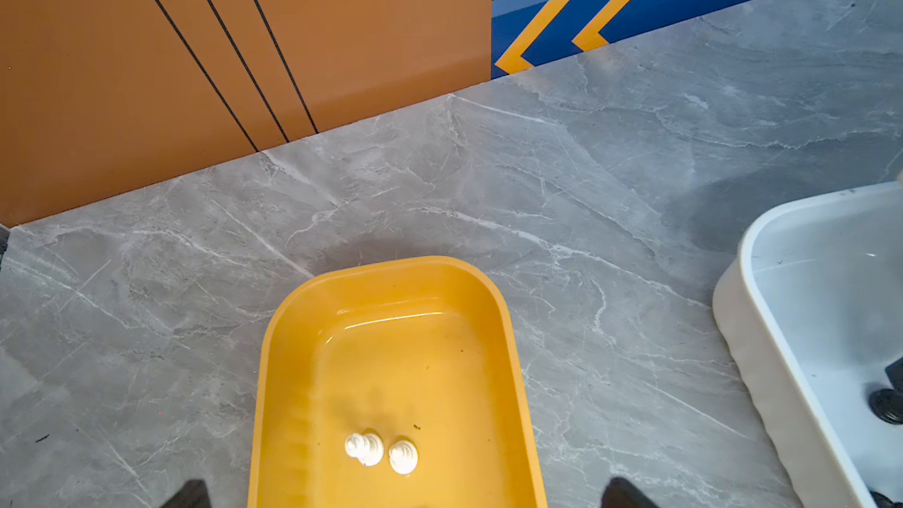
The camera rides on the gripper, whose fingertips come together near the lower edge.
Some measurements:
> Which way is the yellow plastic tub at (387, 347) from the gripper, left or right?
Going by the photo, left.
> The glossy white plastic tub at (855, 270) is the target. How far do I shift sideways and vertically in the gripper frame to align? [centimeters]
Go 31.9 centimeters right and 4.0 centimeters down.
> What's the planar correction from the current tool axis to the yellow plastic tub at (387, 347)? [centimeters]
Move 1.3 centimeters left and 10.6 centimeters down.
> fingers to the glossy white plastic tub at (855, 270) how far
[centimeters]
I estimate 37.4 centimeters.
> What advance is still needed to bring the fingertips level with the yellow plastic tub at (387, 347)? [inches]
It's 7.8 inches.
